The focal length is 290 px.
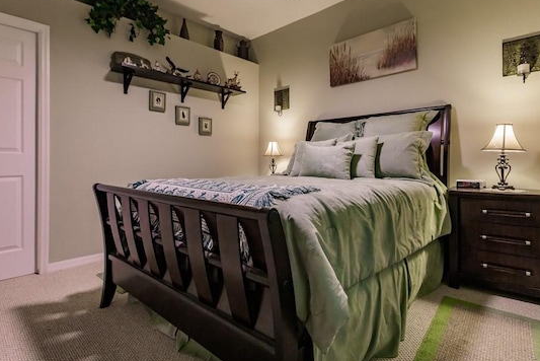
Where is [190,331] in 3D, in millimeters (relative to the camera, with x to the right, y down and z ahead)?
(-351, 673, 1363)

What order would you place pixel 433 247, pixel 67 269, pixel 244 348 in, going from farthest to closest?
pixel 67 269 → pixel 433 247 → pixel 244 348

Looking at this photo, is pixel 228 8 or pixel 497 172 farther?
pixel 228 8

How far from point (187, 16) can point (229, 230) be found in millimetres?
3587

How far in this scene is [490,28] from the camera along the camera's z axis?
2332mm

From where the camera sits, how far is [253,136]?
443 centimetres

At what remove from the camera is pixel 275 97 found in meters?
4.19

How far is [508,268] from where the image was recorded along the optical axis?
1.95 m

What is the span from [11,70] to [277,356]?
3.01m

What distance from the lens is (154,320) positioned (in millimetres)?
1801

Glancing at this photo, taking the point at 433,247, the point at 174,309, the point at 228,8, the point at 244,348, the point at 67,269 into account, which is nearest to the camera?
the point at 244,348

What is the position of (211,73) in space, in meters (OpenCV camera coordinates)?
(-0.75, -1.39, 3.77)

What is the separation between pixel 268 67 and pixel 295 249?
12.4ft

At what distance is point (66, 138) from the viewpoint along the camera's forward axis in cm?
277

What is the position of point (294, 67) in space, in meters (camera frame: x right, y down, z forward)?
(0.34, -1.55, 3.91)

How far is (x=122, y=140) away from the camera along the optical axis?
123 inches

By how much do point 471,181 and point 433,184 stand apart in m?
0.37

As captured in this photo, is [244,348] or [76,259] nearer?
[244,348]

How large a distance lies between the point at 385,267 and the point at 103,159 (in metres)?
2.80

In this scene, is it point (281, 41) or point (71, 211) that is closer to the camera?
point (71, 211)

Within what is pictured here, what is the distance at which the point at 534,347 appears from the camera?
1.45 meters

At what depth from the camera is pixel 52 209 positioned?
273cm

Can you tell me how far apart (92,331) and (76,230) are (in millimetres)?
1455
